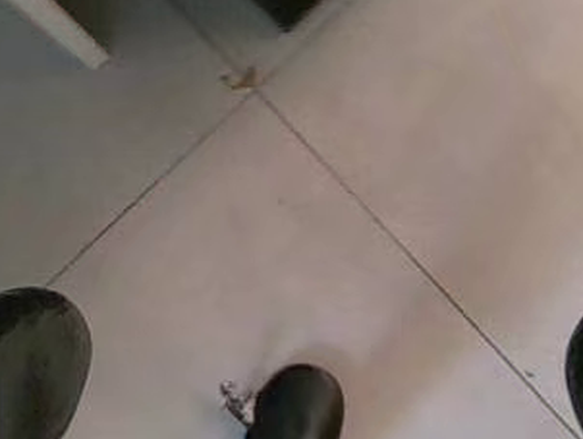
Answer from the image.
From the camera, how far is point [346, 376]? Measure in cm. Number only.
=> 60.9
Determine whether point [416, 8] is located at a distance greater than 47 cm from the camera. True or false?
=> True.
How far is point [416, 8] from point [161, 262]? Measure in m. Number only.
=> 0.279
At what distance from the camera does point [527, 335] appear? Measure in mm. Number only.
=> 599
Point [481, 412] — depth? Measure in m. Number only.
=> 0.598
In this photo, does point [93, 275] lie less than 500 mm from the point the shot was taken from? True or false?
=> False.
